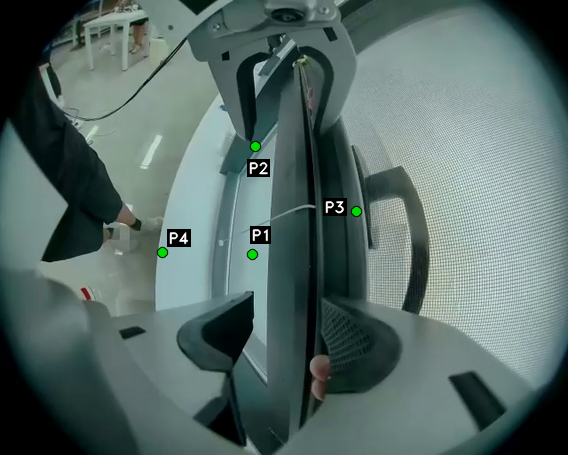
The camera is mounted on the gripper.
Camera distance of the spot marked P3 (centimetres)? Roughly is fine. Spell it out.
Nine centimetres.
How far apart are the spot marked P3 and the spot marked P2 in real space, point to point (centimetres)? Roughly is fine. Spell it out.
Sixty-one centimetres.
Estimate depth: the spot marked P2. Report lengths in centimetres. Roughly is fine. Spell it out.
Fifty-four centimetres.
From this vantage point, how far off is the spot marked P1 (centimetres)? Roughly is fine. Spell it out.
Fifty-two centimetres.
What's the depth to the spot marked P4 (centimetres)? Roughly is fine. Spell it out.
Fifty-three centimetres.
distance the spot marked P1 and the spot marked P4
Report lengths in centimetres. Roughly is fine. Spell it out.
Fifty centimetres.
